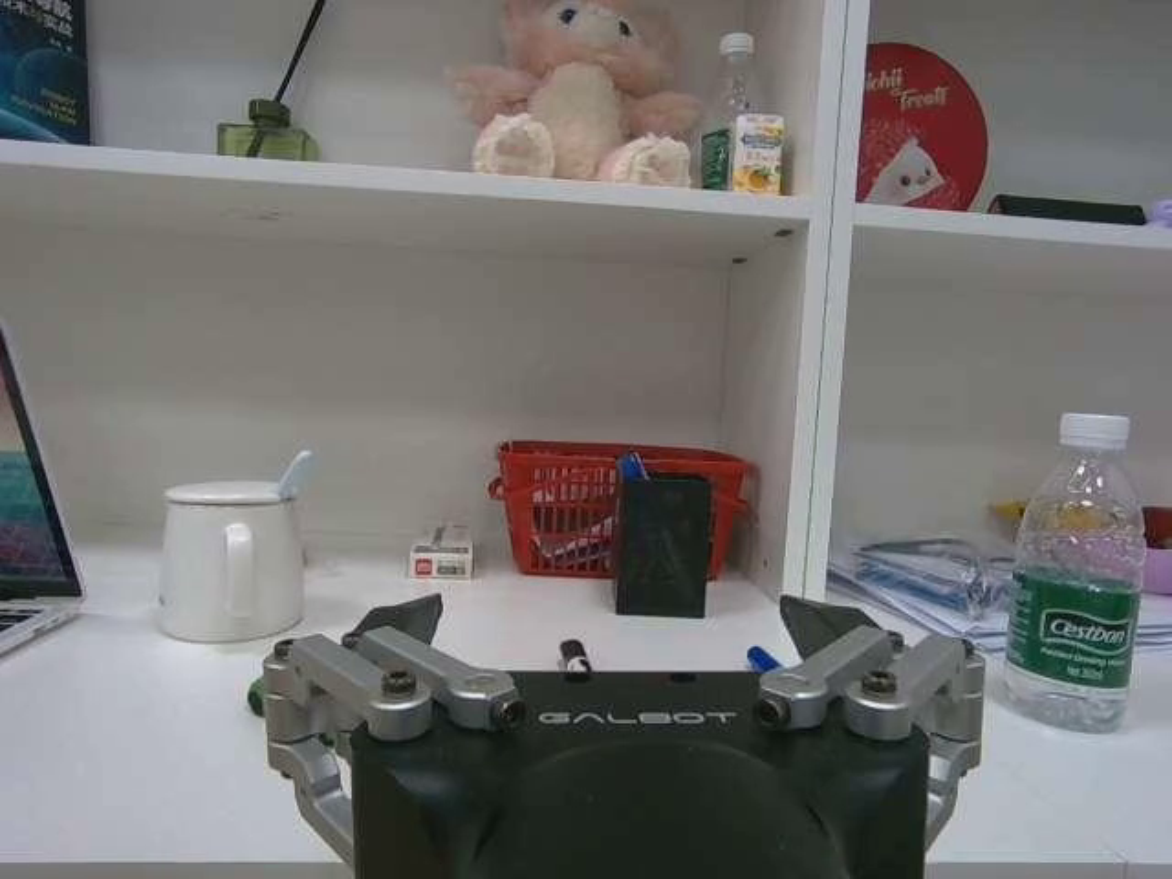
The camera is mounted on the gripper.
how long is the bottle actually, not in the image
(in cm) Reply in plain English.
Answer:
Physically, the bottle is about 17.4 centimeters in length.
how far is it the shelves to the bottle
(in cm) Reply in plain English.
Answer:
The distance separating the shelves and the bottle is roughly 29.7 centimeters.
